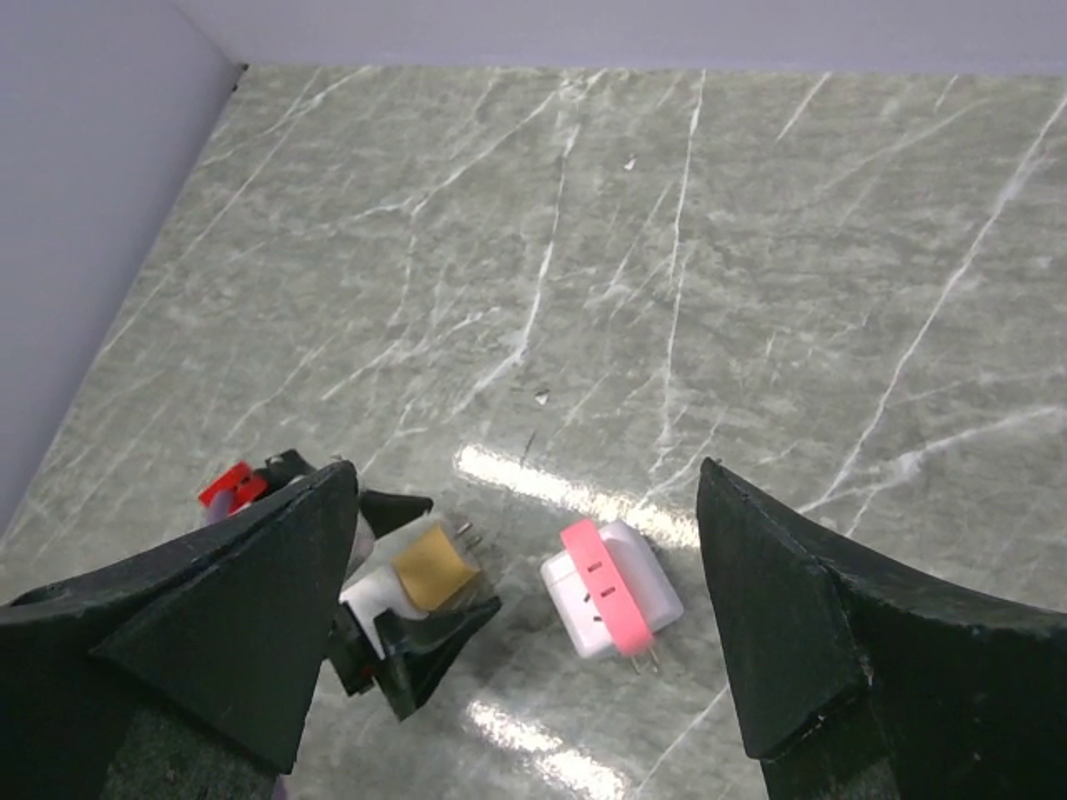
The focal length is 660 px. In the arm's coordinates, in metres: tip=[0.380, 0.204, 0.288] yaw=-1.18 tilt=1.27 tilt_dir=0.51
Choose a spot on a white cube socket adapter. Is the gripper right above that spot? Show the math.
White cube socket adapter: pixel (657, 600)
Where the gripper would land: (713, 586)
Gap right in the image ≈ -0.025 m
Gap up in the image ≈ -0.010 m
Image right, in the arm's axes = (cos(yaw), sin(yaw)) = (cos(-1.18), sin(-1.18)) = (0.381, -0.925)
Image up, in the arm's axes = (-sin(yaw), cos(yaw)) = (0.925, 0.381)
Move = gap right × image right + gap up × image up = -0.025 × (0.381, -0.925) + (-0.010) × (0.925, 0.381) = (-0.019, 0.019) m
Target = tip + move = (0.380, 0.204) + (-0.019, 0.019) = (0.361, 0.223) m
Length of the move = √((-0.019)² + 0.019²) = 0.027 m
Lined up (within 0.02 m)? 0.027 ≥ 0.02, so no
